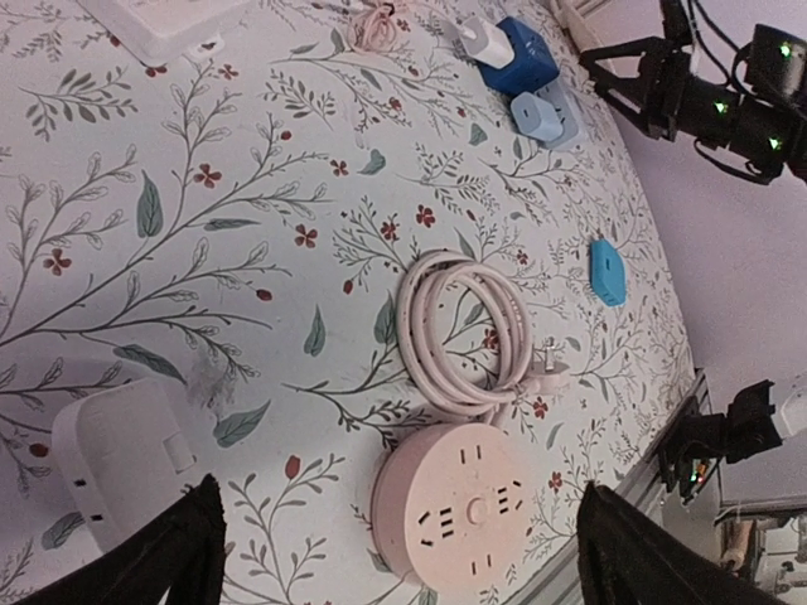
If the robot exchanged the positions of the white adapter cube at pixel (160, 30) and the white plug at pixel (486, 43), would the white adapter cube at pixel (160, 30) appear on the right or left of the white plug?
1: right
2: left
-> 1: right
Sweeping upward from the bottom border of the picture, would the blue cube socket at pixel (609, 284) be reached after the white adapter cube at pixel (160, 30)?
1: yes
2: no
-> 2: no
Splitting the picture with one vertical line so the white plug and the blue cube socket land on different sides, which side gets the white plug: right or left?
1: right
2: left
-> 2: left
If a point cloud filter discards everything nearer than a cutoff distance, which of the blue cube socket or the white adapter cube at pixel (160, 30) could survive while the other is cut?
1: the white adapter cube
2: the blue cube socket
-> 2: the blue cube socket
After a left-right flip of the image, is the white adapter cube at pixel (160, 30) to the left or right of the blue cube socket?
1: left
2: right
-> 2: right
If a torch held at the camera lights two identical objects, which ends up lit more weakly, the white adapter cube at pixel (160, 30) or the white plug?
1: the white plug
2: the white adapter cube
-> 1: the white plug
